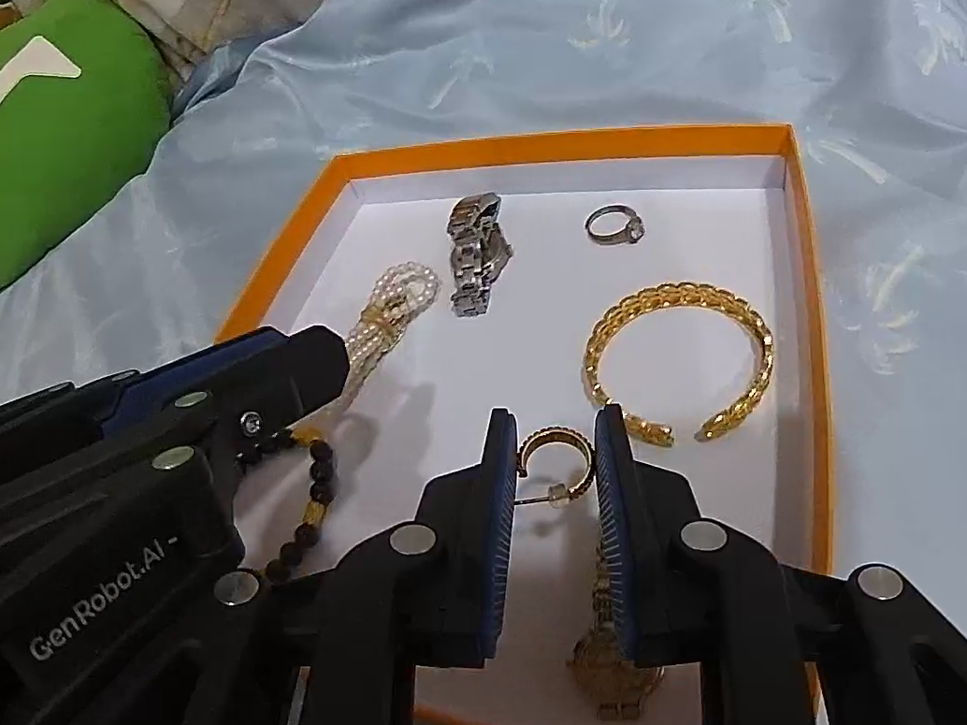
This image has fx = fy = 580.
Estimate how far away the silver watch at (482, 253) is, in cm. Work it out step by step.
True size ≈ 2.4 cm
Endpoints: (450, 256), (512, 252)
Size in the image = √((512 - 450)² + (256 - 252)²) = 62 px
Distance = focal length · true size / size in the image = 580 · 2.4 / 62 = 22.5 cm
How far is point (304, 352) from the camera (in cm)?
12.5
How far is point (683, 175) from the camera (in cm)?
22.6
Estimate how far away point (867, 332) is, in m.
0.168
